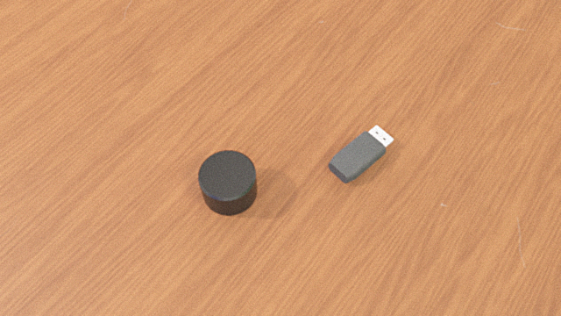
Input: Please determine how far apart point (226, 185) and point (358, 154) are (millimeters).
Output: 81 millimetres.
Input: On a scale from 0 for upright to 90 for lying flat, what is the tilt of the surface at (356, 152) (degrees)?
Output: 90 deg.
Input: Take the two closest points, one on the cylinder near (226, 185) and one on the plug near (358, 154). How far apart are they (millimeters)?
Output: 44 millimetres.
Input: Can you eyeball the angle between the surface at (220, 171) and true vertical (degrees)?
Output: 90 deg.
